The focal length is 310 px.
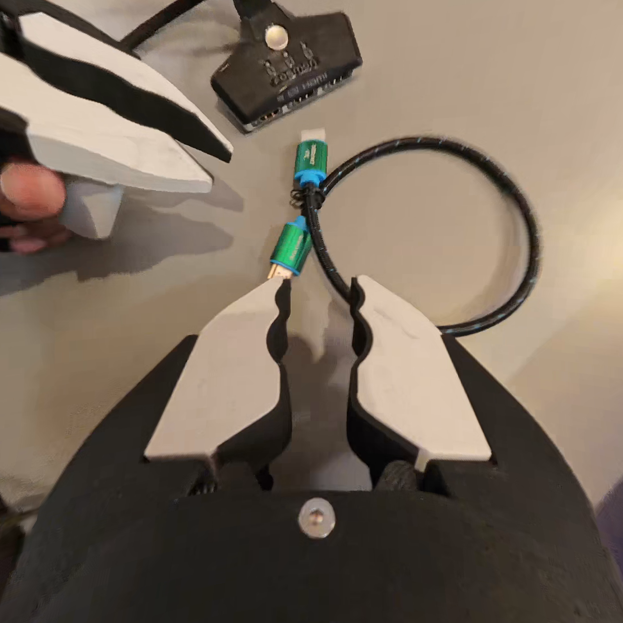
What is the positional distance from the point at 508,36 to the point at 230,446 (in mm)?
299

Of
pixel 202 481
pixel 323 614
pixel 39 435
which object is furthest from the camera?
pixel 39 435

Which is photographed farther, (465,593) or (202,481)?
(202,481)

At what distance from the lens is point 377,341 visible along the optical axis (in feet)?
0.299

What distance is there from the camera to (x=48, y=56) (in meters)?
0.121

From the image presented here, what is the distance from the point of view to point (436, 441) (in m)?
0.065

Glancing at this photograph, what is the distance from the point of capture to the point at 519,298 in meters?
0.165

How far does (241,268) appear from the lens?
0.641ft

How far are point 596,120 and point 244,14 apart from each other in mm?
236

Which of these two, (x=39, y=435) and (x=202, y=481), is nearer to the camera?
(x=202, y=481)

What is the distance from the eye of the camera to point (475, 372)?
80mm

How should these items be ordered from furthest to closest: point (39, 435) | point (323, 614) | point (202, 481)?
point (39, 435)
point (202, 481)
point (323, 614)

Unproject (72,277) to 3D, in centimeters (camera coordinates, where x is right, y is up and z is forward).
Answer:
(-15.2, 2.2, 20.7)

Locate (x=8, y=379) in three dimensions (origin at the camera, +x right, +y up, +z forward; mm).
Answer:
(-181, -40, 197)

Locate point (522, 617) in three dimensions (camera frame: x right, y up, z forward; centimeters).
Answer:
(2.7, -3.9, 4.1)

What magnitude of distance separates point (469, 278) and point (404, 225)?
49mm

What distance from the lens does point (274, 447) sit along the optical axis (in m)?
0.076

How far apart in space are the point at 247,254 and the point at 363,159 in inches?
3.72

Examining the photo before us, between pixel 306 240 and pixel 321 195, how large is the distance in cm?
3.0

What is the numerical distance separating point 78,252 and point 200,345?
6.88 inches

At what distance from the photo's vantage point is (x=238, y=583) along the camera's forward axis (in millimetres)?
45

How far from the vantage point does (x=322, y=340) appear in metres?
0.182
